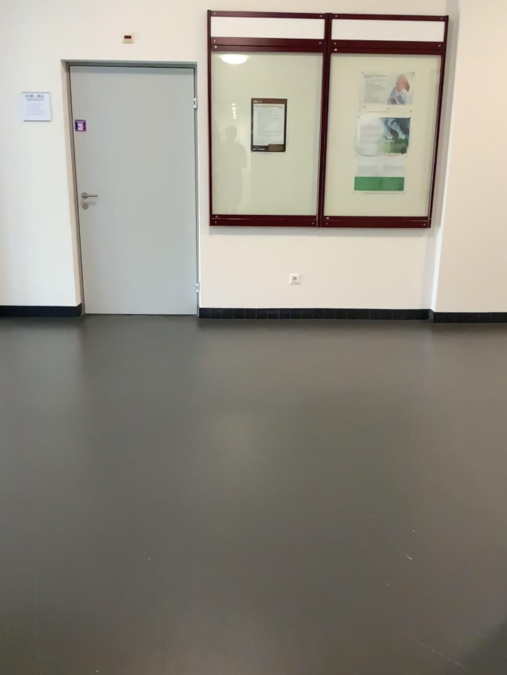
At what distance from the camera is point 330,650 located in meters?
1.93

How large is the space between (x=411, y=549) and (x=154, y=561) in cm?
93

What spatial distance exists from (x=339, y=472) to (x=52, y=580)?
1.33m

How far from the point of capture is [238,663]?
188 centimetres

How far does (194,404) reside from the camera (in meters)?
3.78

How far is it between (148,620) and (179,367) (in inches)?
95.5

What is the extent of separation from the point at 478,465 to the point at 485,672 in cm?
131

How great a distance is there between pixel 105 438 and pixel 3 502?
0.69 m

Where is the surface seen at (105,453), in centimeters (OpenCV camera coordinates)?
(-70, 55, 314)

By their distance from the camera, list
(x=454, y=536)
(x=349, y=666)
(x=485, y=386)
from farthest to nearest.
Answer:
(x=485, y=386) > (x=454, y=536) > (x=349, y=666)

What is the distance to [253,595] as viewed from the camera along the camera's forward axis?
7.11 feet

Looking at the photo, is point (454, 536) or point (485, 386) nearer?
point (454, 536)

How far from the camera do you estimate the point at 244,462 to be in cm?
308

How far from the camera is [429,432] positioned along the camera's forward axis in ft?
11.3

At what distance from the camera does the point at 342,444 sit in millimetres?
3289

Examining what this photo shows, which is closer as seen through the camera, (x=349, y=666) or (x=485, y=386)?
(x=349, y=666)

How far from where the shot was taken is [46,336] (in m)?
4.94

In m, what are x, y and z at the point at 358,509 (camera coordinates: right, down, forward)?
(0.43, 0.70, 2.70)

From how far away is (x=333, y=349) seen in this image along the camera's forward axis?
485 cm

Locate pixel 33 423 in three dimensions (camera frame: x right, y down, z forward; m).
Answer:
(-1.15, 0.45, 3.47)

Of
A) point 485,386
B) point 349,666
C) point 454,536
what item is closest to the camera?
point 349,666

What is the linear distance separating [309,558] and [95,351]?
8.89ft
